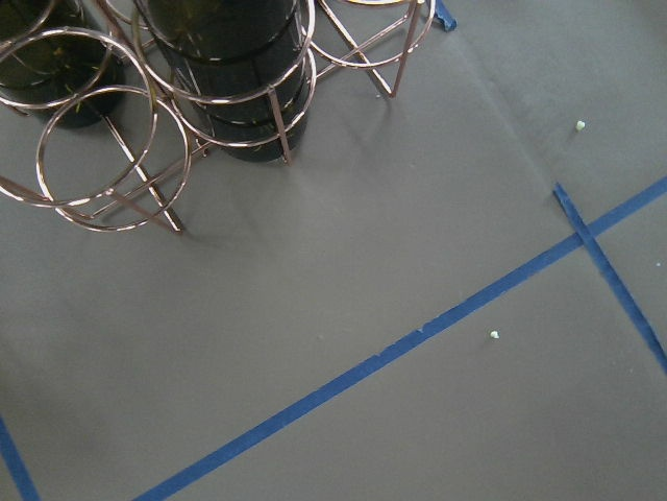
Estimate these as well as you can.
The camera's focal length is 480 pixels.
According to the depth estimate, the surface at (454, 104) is 34.9 cm from the camera.
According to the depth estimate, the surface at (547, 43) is 35.8 cm from the camera.
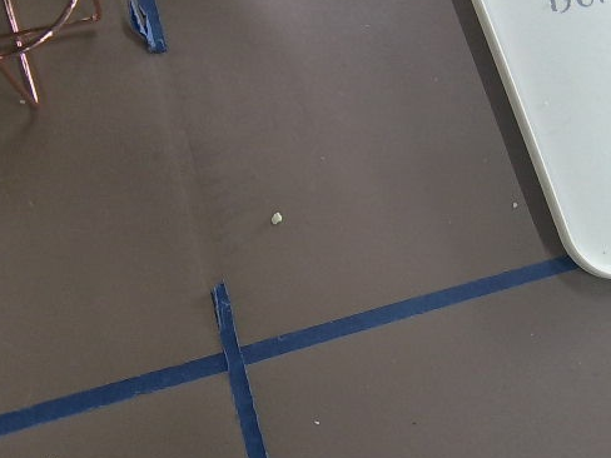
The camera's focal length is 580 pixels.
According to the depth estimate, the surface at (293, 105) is 34.1 cm from the camera.
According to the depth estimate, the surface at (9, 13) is 32.3 cm from the camera.
